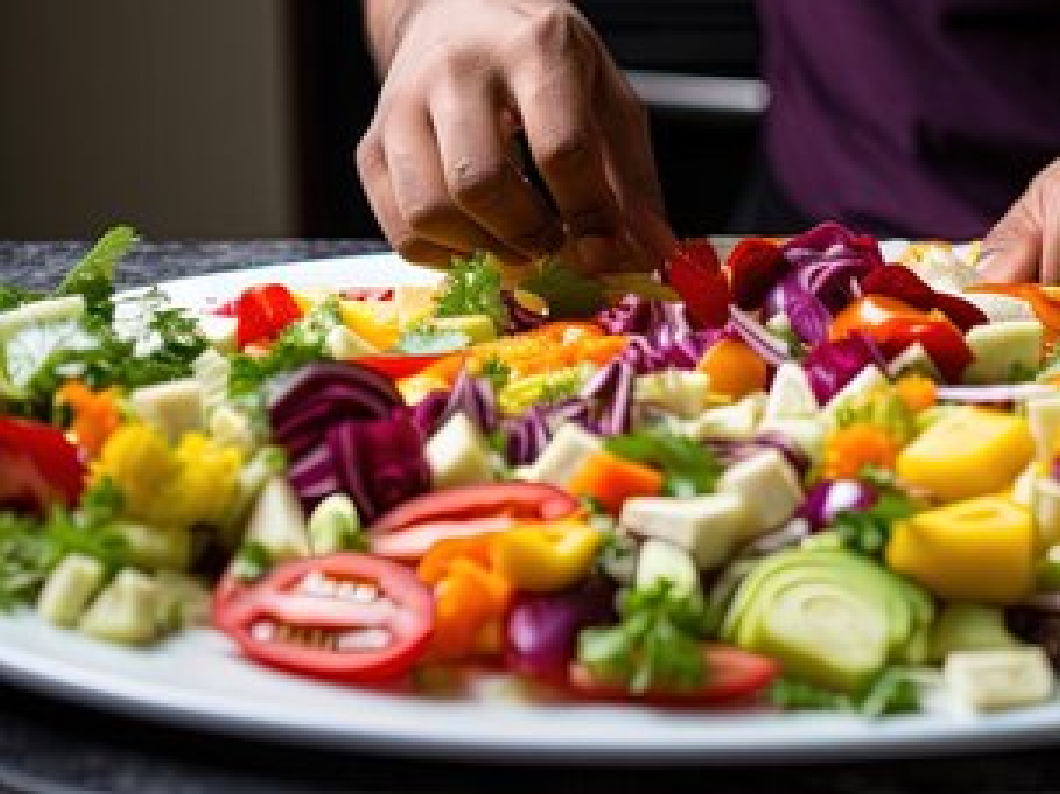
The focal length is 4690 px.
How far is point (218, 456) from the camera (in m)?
1.21
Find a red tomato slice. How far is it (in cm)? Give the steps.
Location: (330, 617)
Edges: (215, 617), (432, 620)
Size in the image = sqrt((432 - 215)**2 + (620 - 617)**2) = 217 px
True size ~ 5.5 cm
Depth = focal length * true size / size in the image = 4690 * 5.5 / 217 = 118.9 cm
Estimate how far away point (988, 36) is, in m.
1.90
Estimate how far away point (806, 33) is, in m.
1.96
